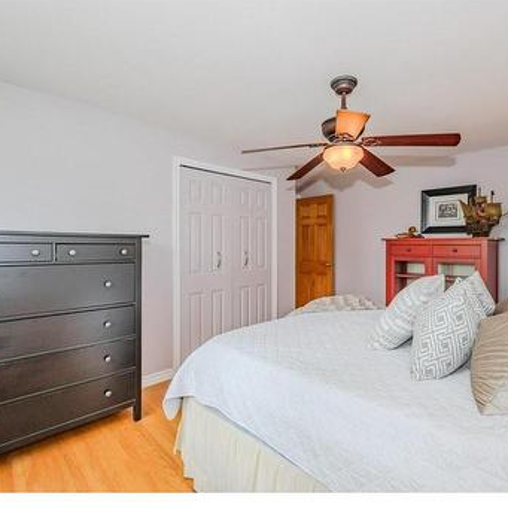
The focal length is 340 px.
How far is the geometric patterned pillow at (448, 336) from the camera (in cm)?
129.0
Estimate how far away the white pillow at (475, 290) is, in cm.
152.9
